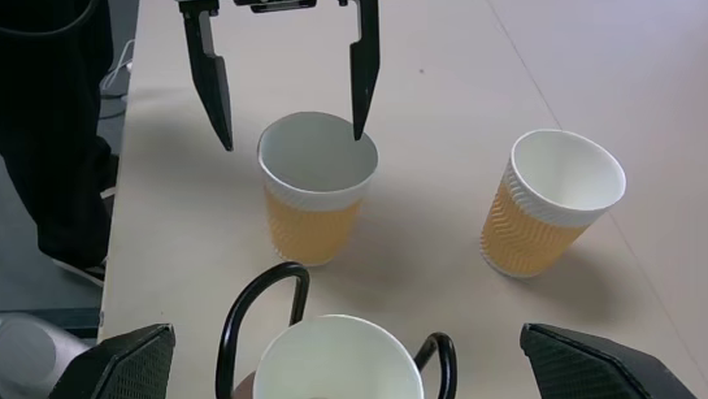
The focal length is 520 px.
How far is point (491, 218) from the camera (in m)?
0.363
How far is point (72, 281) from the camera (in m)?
1.173
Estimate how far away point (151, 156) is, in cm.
41.2
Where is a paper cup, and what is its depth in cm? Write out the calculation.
Location: (564, 180)
Opposite edges: (508, 165), (576, 237)
Apparent size = √((576 − 508)² + (237 − 165)²) = 99 px
Physical size ≈ 6.4 cm
Distance from the camera = focal length × physical size / apparent size = 520 × 6.4 / 99 = 33.6 cm
